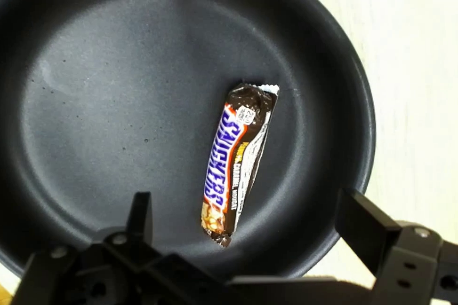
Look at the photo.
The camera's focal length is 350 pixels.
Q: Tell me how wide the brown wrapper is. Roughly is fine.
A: 4 cm
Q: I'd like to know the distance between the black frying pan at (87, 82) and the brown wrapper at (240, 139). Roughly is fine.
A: 12 cm
